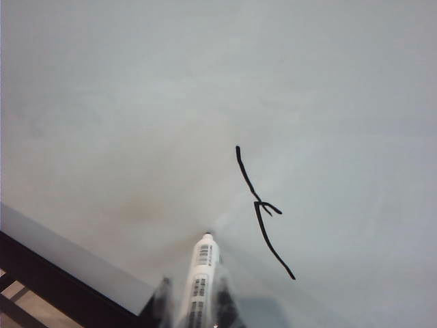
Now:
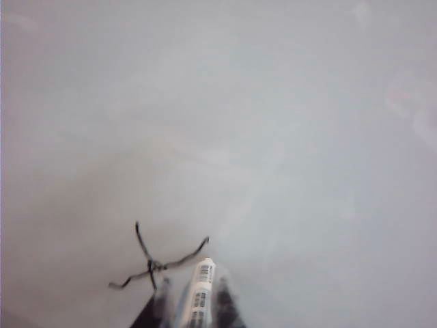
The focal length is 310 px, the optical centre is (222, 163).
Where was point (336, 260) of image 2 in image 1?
out of view
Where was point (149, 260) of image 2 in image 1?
[257, 196]
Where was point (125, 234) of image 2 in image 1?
[224, 162]
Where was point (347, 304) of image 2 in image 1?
out of view
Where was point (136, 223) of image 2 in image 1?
[237, 145]
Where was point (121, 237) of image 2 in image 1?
[219, 168]
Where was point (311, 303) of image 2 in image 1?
out of view
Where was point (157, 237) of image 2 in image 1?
[266, 163]
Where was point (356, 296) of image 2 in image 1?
out of view
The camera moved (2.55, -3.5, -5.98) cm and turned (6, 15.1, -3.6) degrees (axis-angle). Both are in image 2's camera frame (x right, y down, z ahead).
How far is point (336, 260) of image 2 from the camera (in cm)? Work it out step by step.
Same point in image 1: out of view, so can't triangulate
Depth ≈ 18.1 cm
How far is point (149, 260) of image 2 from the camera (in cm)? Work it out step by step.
Same point in image 1: (257, 196)
Lens distortion: small
With the camera's turn undone = (257, 196) rotated by (-6, -15.1, 3.6) degrees = (171, 229)
Parallax in y = 229 - 260 = -31 px
Pixels from centre = 229 - 163 = 66 px
Depth = (focal length × move down - pixels from centre × move ahead) / parallax = (310 × (-3.5) - 66 × (-5.98)) / (-31) = (-1085 - (-394.68)) / (-31) = -690.32 / (-31) = 22.3 cm
